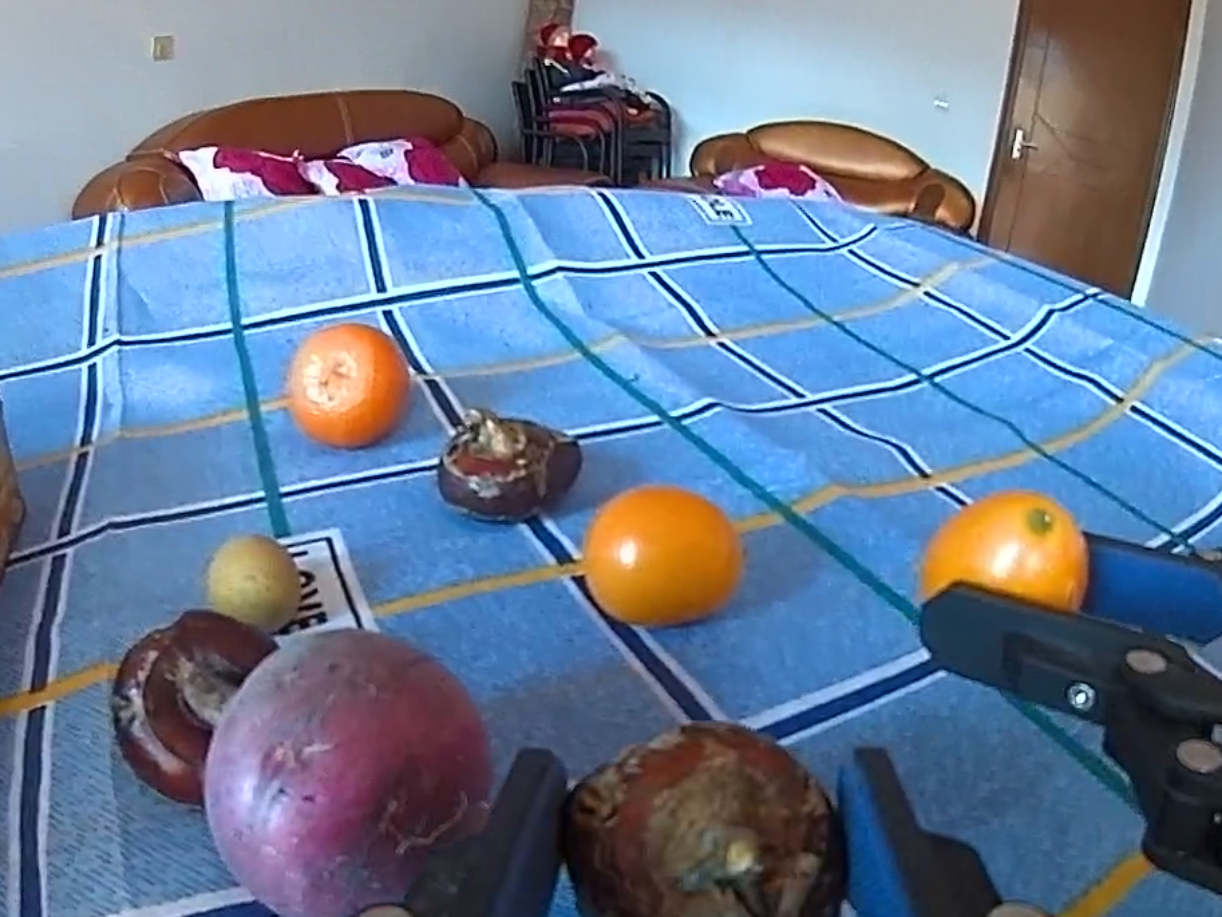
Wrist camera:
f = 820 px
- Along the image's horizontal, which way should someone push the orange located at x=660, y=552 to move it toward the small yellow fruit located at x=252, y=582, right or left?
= left
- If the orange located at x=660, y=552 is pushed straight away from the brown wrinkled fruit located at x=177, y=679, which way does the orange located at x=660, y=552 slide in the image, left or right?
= right
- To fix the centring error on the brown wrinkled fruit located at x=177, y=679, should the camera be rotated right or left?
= left
